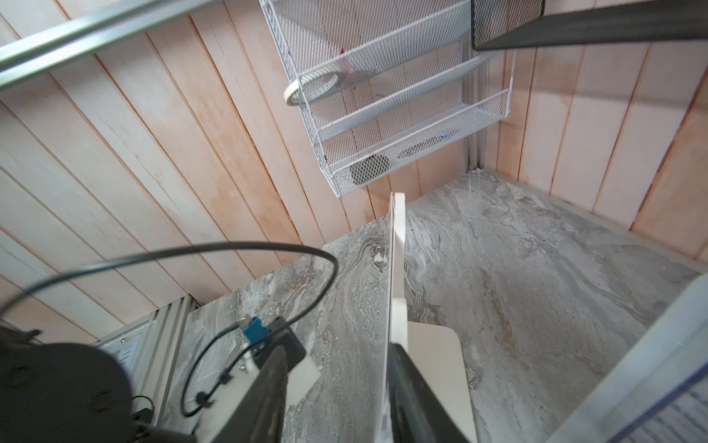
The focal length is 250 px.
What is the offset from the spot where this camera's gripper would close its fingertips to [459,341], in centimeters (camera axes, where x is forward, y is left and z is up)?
(21.7, -15.1, -9.4)

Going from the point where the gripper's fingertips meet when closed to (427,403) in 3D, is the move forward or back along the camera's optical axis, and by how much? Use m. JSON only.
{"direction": "back", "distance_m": 0.030}

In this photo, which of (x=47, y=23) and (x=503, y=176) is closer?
(x=47, y=23)

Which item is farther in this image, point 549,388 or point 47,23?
point 47,23

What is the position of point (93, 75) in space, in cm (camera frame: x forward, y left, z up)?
(34.6, 34.6, 18.7)

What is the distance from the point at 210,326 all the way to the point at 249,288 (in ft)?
0.31

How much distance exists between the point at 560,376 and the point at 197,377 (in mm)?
490

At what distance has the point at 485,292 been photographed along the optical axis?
346 millimetres

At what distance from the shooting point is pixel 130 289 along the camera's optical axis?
1.652ft

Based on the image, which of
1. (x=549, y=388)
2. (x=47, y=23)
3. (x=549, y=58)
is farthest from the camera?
(x=549, y=58)

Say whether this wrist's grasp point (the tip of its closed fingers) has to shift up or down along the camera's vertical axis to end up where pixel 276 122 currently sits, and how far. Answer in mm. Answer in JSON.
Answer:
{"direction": "up", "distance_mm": 211}

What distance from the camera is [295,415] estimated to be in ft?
1.02

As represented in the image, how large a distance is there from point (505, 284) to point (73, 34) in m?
0.64

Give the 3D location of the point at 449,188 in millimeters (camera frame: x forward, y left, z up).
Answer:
(536, -238, 61)

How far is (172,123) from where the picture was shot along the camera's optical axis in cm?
39.9

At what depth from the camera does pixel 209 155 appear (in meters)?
0.43

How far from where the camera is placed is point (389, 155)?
1.338 feet

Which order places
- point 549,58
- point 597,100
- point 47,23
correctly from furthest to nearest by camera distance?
point 549,58
point 597,100
point 47,23

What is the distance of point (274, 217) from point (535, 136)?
0.53 metres

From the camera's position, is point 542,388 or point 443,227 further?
point 443,227

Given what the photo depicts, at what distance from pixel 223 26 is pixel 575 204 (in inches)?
23.89

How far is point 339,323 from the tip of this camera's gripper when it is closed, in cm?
31.0

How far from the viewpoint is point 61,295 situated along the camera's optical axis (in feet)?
1.53

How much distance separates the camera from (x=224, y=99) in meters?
0.41

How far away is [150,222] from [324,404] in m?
0.42

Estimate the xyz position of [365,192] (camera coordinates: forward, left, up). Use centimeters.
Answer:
(56.1, -5.9, 5.6)

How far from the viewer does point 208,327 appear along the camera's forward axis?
47.0 cm
